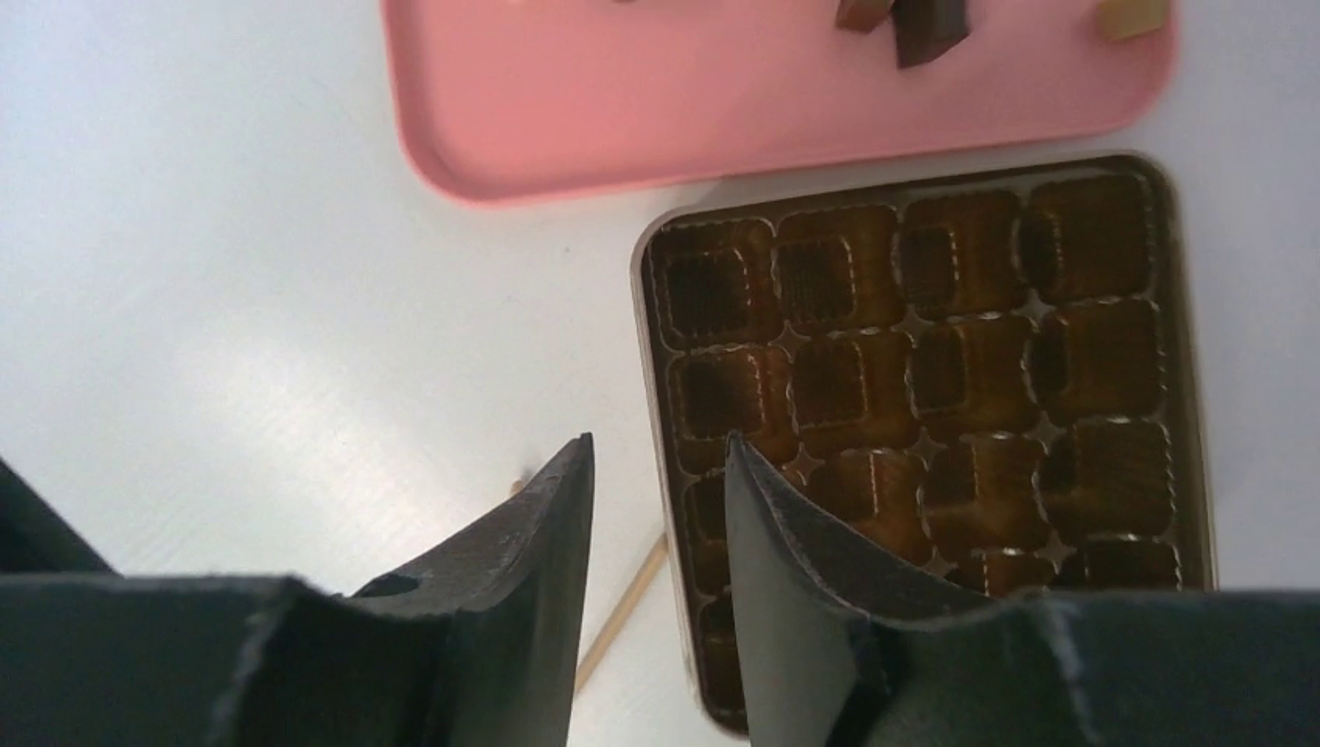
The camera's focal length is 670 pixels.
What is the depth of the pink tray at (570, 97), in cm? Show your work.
Real size ≈ 29.2 cm
Edge pixels: (397, 101), (1152, 101)
Size in the image = 1152 − 397 = 755 px
Depth = focal length × real size ÷ size in the image = 670 × 29.2 ÷ 755 = 25.9 cm
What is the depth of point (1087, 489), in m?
0.233
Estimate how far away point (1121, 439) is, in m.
0.230
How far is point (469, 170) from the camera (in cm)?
26.2
